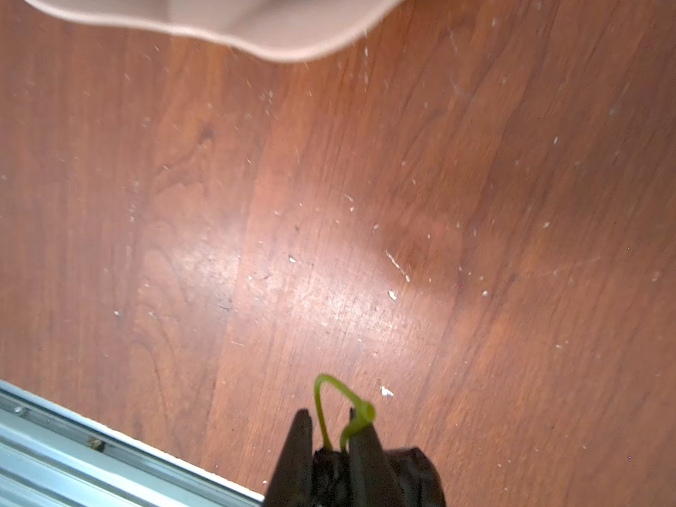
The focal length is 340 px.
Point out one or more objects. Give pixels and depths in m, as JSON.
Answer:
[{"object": "worktop", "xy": [546, 202], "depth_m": 0.161}]

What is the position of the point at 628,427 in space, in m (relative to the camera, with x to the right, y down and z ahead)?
(0.153, 0.085, 0.185)

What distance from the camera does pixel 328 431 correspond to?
8.47 inches

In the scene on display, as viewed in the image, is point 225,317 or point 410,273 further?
point 225,317

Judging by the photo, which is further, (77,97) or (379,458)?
(77,97)

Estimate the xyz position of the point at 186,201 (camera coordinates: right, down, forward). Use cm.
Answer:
(-8.6, -2.8, 19.0)

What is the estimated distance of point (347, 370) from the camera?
0.663 feet

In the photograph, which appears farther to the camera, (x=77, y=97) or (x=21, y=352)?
(x=21, y=352)

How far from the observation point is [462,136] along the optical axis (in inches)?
6.26

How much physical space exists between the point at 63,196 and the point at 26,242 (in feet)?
0.149

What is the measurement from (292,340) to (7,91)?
0.709 ft

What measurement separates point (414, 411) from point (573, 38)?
7.52 inches

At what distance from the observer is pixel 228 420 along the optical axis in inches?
8.91

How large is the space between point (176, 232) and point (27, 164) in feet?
0.339

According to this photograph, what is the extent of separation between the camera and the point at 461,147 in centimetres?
16.0

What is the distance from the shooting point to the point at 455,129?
158 millimetres

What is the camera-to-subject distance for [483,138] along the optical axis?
0.518 ft

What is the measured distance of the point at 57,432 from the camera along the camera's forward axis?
267 millimetres
